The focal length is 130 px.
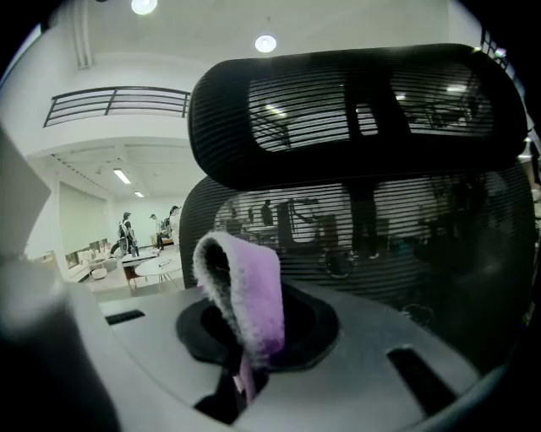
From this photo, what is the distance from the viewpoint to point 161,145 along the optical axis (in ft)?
6.59

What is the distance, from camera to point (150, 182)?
3557 millimetres

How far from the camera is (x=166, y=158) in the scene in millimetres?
2521

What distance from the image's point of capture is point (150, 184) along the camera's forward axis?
3.70 meters

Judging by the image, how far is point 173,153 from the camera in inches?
96.64

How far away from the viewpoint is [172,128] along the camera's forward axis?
157.7cm

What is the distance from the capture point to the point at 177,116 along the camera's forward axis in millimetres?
1754

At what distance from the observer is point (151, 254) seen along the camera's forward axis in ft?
4.96

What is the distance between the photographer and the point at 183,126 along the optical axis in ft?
5.54
